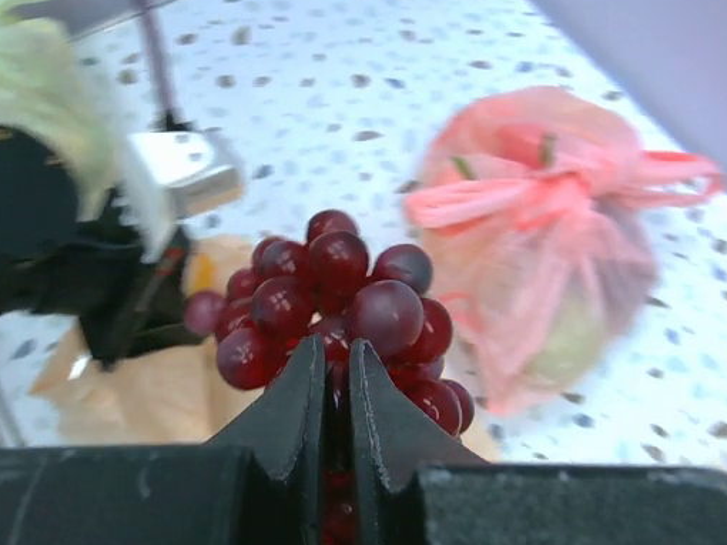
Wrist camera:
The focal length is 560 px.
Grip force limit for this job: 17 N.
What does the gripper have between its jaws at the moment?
It is holding a bunch of dark red grapes.

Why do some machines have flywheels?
A flywheel stores rotational energy and helps keep a machine's speed steady.

between the spot at pixel [295, 134] and the grapes at [338, 307] which is further from camera
Format: JSON
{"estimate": "spot at pixel [295, 134]"}

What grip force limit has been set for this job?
17 N

Find the real distance, not the image one, between the bag at [183, 390] and the grapes at [338, 307]. Use mm. Format: JSON
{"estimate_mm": 274}

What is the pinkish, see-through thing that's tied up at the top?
A plastic bag

In this image, is the bag at [183, 390] over 900 mm away from the camera? Format: JSON
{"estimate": false}

What's the depth of the spot at pixel [371, 60] in this frame in mm? Format: JSON
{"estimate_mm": 633}

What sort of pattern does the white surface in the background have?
Scattered dark and greyish spots

